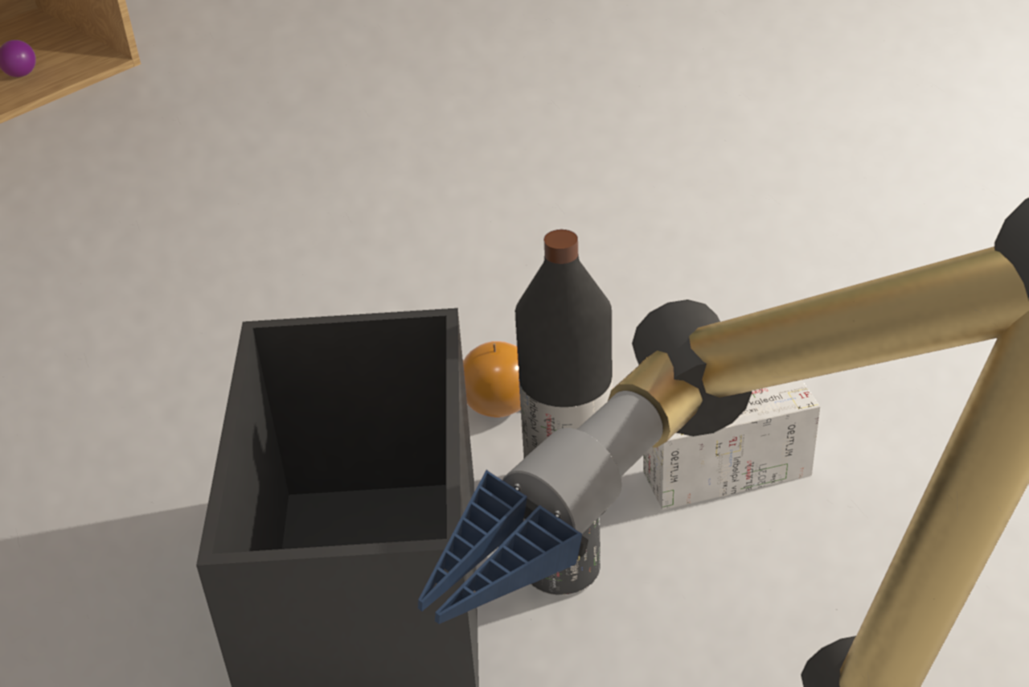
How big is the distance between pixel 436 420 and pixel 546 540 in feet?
1.50

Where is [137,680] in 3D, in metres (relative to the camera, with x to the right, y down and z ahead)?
(-0.338, 0.301, 1.212)

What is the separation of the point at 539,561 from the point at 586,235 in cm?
90.2

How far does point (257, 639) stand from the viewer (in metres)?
1.08

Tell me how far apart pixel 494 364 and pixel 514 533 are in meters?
0.55

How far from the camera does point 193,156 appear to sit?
1926 mm

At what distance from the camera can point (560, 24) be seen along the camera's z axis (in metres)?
2.20

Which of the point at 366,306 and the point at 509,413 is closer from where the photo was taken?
the point at 509,413

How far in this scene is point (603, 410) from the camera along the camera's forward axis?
958 mm

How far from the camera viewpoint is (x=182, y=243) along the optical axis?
1.75 meters

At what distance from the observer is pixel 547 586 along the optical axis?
125.5 cm

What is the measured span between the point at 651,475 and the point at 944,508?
51.4cm

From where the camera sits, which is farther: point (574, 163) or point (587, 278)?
point (574, 163)

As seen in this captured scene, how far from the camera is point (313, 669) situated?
1102 millimetres

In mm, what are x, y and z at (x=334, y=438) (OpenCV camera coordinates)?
(-178, 94, 1335)

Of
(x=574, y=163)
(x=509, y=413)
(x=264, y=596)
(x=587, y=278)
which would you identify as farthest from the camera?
(x=574, y=163)

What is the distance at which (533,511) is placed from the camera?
90.0cm
